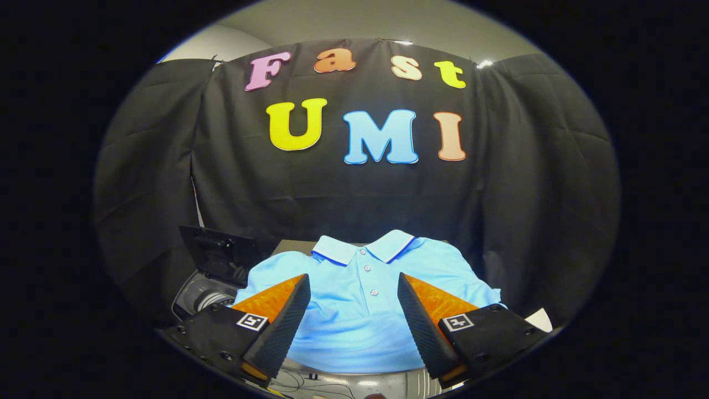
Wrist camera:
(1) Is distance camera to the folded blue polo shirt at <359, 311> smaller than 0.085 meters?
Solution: no
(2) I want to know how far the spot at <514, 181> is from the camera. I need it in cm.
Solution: 54.6 centimeters
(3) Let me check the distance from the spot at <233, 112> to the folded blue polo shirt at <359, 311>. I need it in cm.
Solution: 112.6 centimeters
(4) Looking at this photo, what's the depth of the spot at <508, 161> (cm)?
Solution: 57.1 centimeters
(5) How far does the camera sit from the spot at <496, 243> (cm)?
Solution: 64.4 centimeters
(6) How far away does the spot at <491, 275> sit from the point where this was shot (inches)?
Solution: 24.9 inches
